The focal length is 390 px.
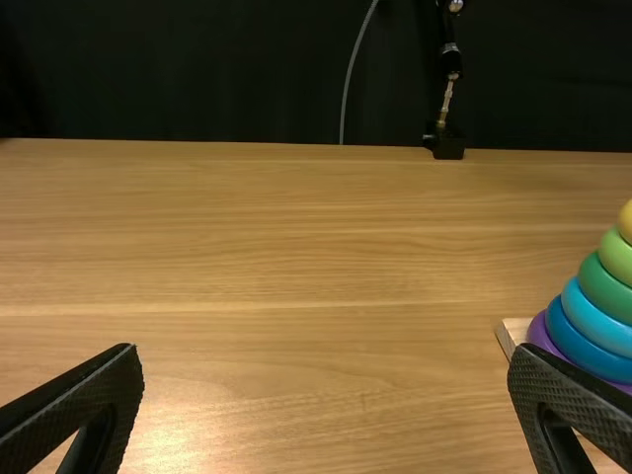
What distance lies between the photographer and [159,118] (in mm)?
635

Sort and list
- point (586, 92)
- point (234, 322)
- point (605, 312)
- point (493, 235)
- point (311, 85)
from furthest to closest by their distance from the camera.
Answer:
point (586, 92) → point (311, 85) → point (493, 235) → point (234, 322) → point (605, 312)

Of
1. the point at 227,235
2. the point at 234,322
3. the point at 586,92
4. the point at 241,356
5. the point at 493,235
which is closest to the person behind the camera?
the point at 241,356

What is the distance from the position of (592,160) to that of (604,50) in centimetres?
20.3

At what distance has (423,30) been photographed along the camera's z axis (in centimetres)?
60.1

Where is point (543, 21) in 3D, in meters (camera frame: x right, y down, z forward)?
(0.370, -0.353, 0.631)

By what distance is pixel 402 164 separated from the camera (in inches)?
22.27

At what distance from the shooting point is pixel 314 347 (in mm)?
283

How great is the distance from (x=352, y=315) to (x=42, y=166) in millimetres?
451

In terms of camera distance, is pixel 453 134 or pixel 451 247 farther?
pixel 453 134

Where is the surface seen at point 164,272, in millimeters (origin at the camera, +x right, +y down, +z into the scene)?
(-137, 33, 340)

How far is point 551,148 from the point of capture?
75.4 cm

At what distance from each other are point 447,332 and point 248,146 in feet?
1.340

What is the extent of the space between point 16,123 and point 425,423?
0.734 metres

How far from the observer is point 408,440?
8.99 inches

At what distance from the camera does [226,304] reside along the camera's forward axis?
31.3cm

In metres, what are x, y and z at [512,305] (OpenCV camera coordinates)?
(0.166, 0.061, 0.331)

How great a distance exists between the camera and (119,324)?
0.289 metres

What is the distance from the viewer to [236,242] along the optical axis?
383 millimetres

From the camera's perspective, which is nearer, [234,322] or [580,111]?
[234,322]

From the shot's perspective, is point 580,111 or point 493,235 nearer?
point 493,235

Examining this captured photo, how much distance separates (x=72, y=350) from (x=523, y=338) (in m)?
0.319

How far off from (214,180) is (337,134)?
27.2cm
